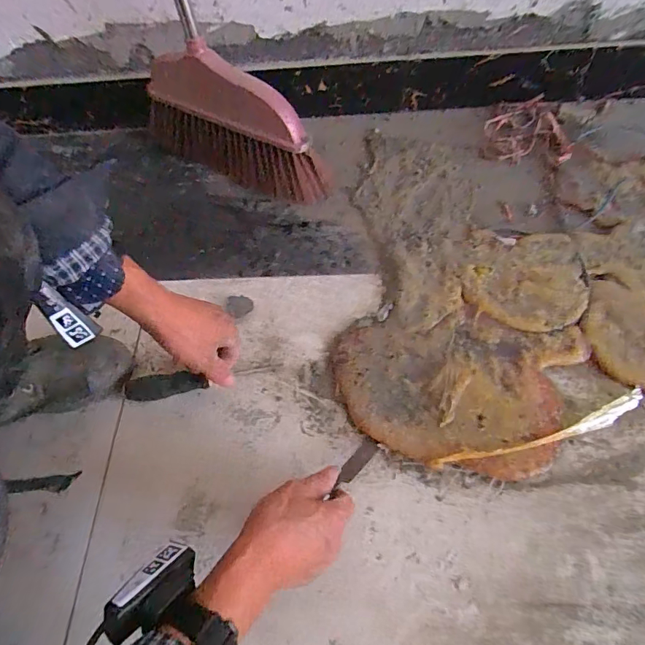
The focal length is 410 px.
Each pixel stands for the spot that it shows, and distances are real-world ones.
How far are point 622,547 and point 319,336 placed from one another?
1.269ft

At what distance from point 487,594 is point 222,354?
359 millimetres

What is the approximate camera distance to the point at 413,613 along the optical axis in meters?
0.390

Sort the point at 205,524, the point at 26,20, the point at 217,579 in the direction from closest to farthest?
the point at 217,579 < the point at 205,524 < the point at 26,20

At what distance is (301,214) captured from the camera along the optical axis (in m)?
0.638

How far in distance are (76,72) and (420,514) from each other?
2.736 feet

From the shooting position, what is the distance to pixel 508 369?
1.611 feet

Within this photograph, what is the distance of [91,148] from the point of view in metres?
0.715

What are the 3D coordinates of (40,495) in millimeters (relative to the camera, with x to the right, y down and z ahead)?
(-321, 196, 466)

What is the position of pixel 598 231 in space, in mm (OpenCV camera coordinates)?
(395, -130, 586)

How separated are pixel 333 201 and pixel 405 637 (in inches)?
21.71

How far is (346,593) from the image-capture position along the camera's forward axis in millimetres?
402

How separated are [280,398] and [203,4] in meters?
0.572

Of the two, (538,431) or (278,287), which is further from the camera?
(278,287)

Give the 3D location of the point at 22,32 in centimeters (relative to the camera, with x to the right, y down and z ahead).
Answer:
(-45.6, -44.2, 62.4)

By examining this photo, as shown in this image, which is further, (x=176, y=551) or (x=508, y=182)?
(x=508, y=182)

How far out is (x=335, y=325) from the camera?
540 mm

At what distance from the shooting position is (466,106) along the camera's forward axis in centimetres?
72.0

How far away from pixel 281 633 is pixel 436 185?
0.612 metres

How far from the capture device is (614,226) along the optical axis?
587 mm

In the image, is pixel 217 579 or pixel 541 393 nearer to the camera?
pixel 217 579

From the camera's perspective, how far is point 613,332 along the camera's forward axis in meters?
0.503

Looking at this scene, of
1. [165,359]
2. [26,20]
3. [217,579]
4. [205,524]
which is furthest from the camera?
[26,20]
